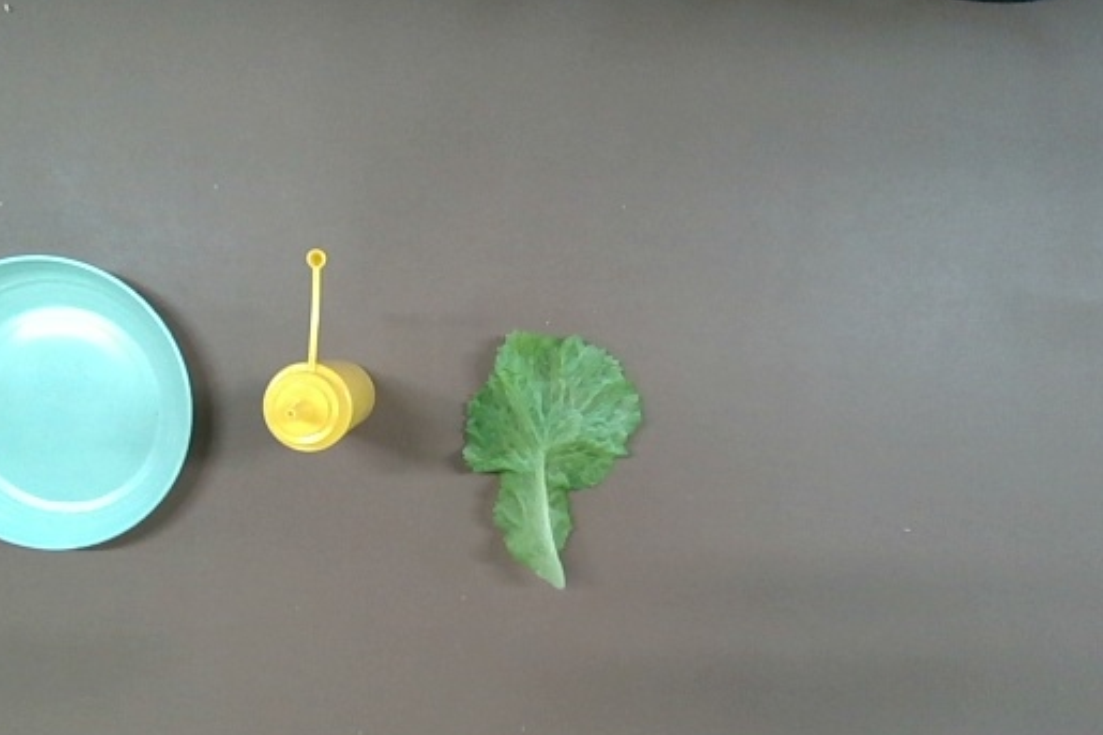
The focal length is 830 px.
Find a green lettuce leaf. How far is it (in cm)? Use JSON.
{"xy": [551, 425], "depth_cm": 56.5}
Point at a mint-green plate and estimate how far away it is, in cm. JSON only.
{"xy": [41, 382], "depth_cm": 57.2}
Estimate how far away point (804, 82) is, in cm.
55.3
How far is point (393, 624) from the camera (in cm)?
60.5
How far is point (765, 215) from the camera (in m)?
0.565
